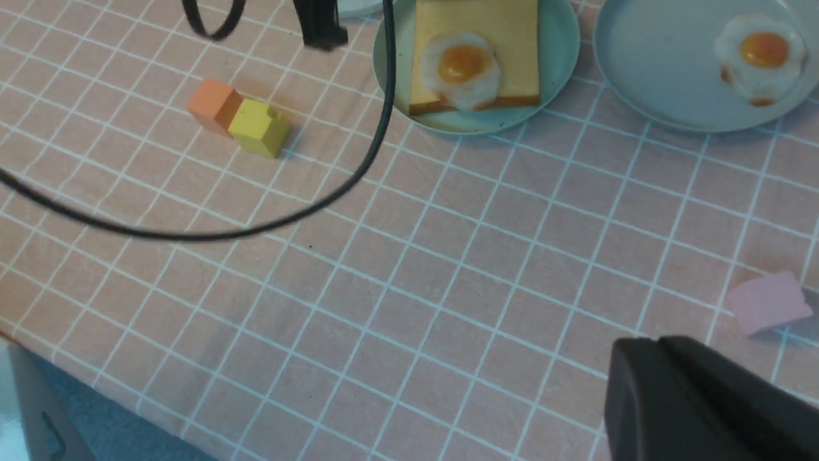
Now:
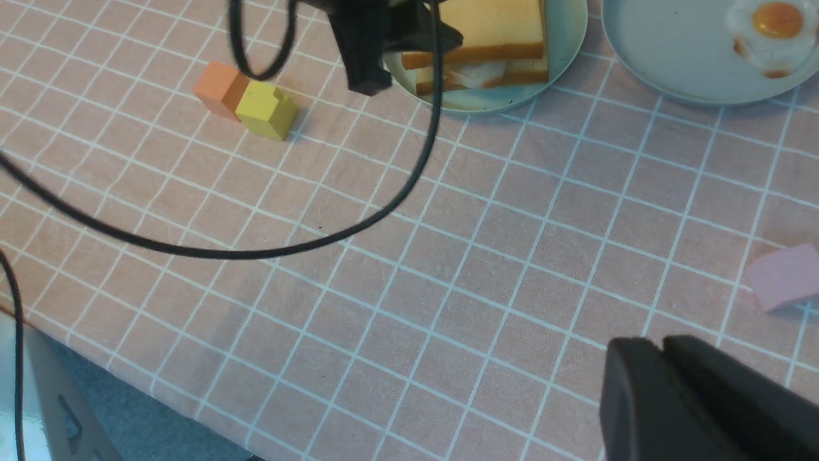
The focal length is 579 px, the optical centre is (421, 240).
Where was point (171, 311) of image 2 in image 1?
[159, 328]
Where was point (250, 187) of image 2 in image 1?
[241, 204]
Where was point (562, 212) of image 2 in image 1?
[550, 235]
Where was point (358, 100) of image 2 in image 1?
[351, 119]
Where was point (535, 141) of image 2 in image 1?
[525, 164]
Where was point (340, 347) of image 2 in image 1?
[328, 368]
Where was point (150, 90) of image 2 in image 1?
[142, 105]
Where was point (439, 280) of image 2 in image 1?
[428, 300]
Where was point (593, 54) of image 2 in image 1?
[584, 78]
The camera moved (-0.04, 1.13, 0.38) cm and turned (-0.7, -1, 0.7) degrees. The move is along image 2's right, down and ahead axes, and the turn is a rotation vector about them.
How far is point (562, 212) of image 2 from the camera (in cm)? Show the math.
Same point in image 1: (550, 235)
Lens distortion: small
With the camera's turn undone = (550, 235) rotated by (0.7, 1, -0.7) degrees = (561, 226)
Shift in y = 226 − 212 = 14 px
Pixels from centre = 226 − 240 = -14 px
Depth = (focal length × move down − pixels from centre × move ahead) ÷ shift = (579 × 1.13 − (-14) × 0.38) ÷ 14 = (654.27 − (-5.32)) ÷ 14 = 659.59 ÷ 14 = 47.1 cm
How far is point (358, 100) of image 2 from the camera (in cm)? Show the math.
Same point in image 1: (351, 119)
Lens distortion: small
With the camera's turn undone = (351, 119) rotated by (0.7, 1, -0.7) degrees = (360, 113)
Shift in y = 113 − 100 = 13 px
Pixels from centre = 113 − 240 = -127 px
Depth = (focal length × move down − pixels from centre × move ahead) ÷ shift = (579 × 1.13 − (-127) × 0.38) ÷ 13 = (654.27 − (-48.26)) ÷ 13 = 702.53 ÷ 13 = 54.0 cm
